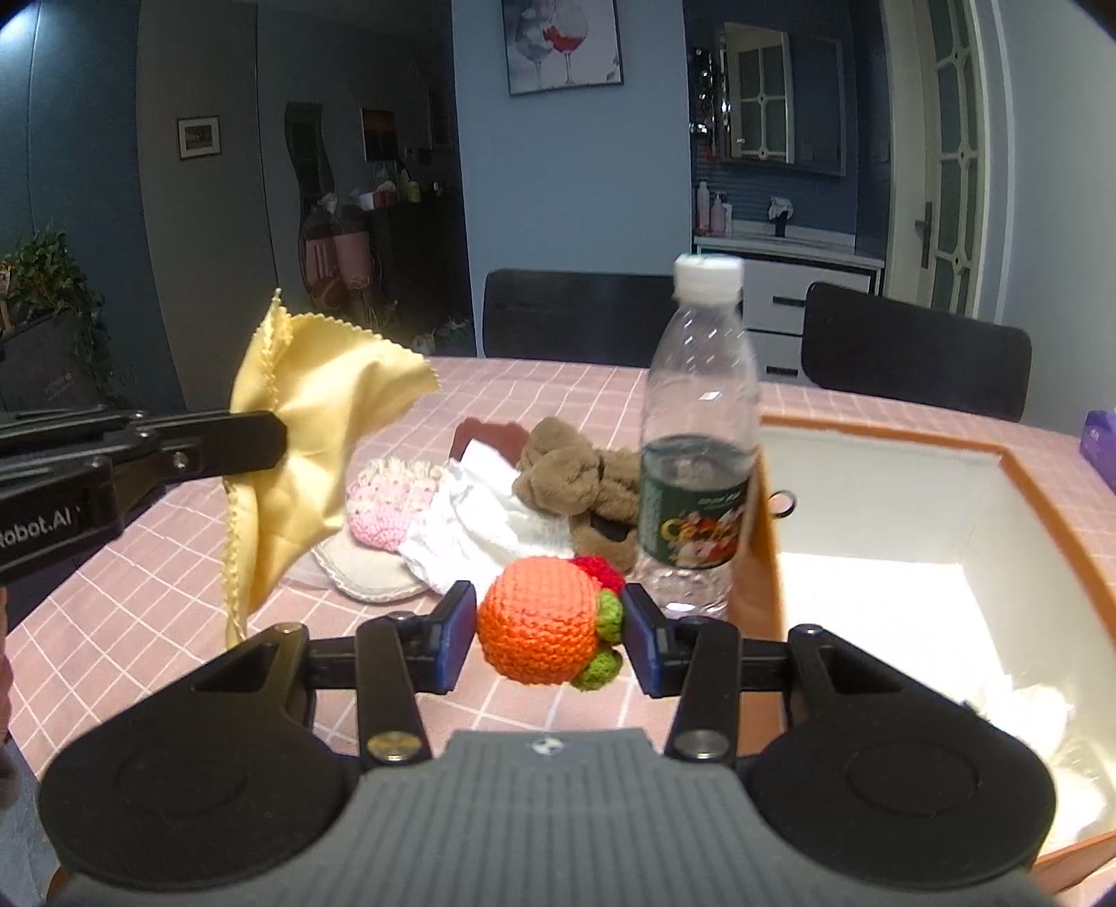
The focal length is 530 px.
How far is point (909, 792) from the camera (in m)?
0.042
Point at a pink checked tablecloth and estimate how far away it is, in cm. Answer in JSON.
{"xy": [175, 594], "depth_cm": 35.0}
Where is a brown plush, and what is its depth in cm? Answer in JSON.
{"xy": [579, 475], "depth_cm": 34.7}
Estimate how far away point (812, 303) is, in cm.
70.1
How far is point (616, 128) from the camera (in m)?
1.573
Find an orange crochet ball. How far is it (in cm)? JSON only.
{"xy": [538, 621], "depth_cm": 14.3}
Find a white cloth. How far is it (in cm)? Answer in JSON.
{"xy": [475, 527], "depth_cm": 33.9}
